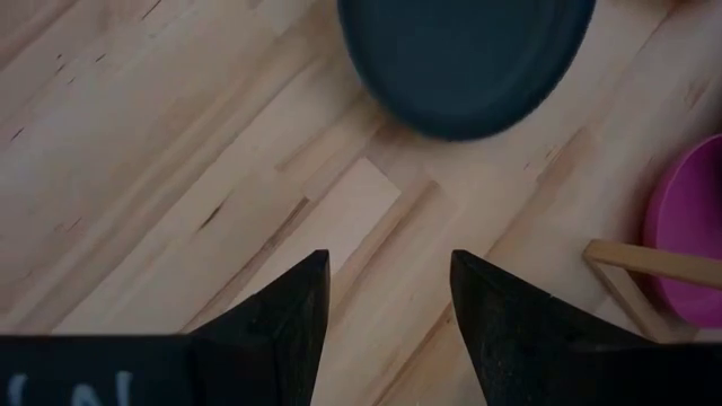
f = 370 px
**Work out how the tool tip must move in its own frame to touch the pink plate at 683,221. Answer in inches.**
right by 12.6 / down by 3.4 / forward by 9.9

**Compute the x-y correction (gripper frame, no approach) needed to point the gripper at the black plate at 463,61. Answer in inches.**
right by 2.4 / up by 2.5

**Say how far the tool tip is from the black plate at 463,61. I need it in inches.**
8.2

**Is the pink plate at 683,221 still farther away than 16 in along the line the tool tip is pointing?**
nope

